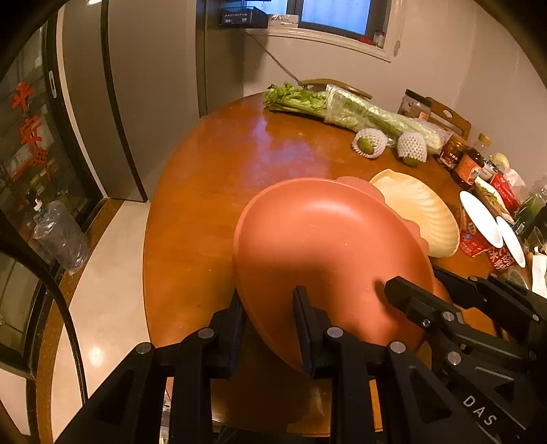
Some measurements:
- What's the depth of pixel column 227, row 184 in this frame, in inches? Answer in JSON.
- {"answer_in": 9.4}
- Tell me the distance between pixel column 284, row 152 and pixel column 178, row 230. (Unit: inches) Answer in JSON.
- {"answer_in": 7.6}
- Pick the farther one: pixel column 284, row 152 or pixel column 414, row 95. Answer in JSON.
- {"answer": "pixel column 414, row 95"}
